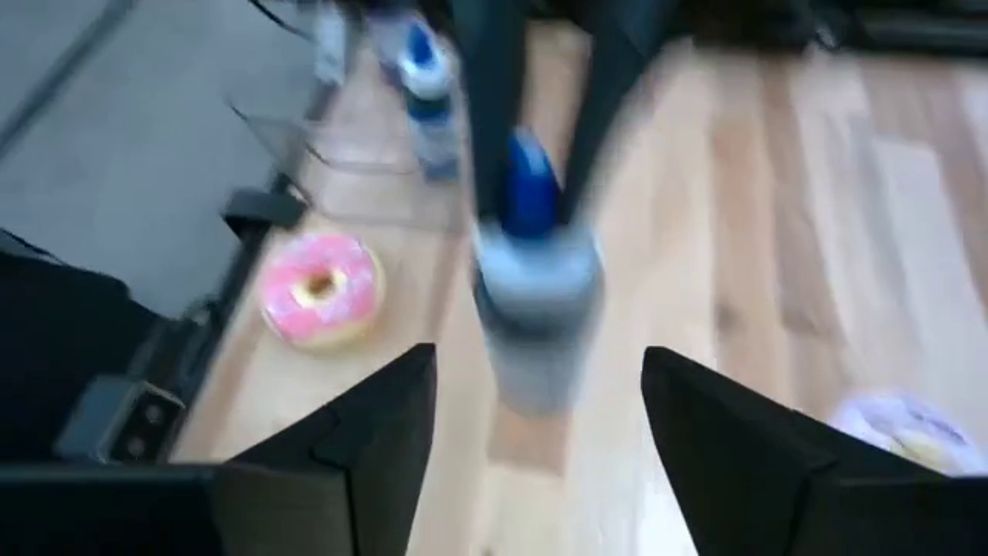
(1) From the viewpoint of someone standing in front of the camera but facing toward the lens, on which side, left or right, does the pink donut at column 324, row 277 sit relative to the blue cap at column 533, row 186?
Options: left | right
Solution: right
(2) To wedge a folded napkin into the gap between the blue cap at column 533, row 186 and the pink donut, which side of the blue cap at column 533, row 186 should it go against, from the camera's view: right or left?
Options: right | left
Solution: left
(3) Which of the pink donut or the blue cap at column 533, row 186 could the wrist camera touch with a longer straight move?
Options: the blue cap | the pink donut
Solution: the pink donut
(4) If this scene were split into depth-ordered layers for compositing, would the layer for the pink donut sit above the layer for the blue cap at column 533, row 186?
Options: no | yes
Solution: no
